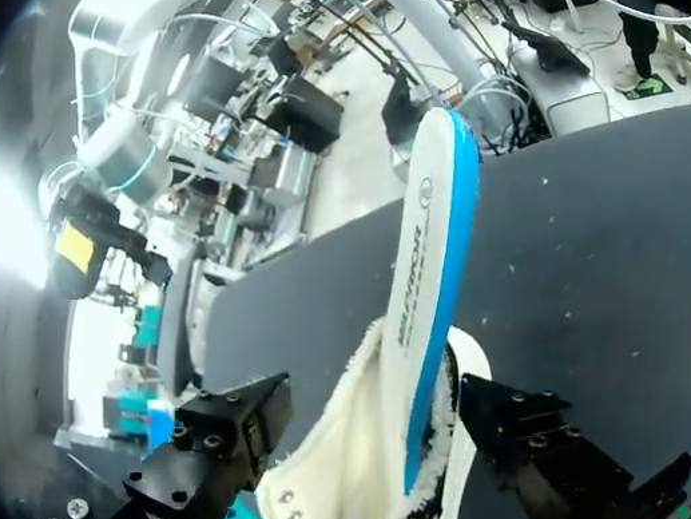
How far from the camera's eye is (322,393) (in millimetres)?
242

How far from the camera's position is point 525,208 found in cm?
15.5

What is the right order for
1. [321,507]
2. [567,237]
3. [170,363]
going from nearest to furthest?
[321,507]
[567,237]
[170,363]

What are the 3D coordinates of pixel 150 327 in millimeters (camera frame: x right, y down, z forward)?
(-1910, 601, 2202)

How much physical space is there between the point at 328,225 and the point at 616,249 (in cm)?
169.8

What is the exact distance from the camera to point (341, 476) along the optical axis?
11.6cm

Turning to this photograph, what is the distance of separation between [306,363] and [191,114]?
2367mm

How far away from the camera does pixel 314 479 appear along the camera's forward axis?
115 millimetres

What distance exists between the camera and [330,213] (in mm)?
1795

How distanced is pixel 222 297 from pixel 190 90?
1971mm

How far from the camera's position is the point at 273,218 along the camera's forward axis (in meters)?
2.241

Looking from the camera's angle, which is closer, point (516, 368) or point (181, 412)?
point (181, 412)

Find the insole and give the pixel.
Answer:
(428, 273)

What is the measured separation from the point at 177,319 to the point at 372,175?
1.284m

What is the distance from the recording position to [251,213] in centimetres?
224.2

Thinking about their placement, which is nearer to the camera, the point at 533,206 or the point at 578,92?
the point at 533,206

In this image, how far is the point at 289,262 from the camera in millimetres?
369

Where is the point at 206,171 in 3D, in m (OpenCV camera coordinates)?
(-1.069, -0.675, 1.903)
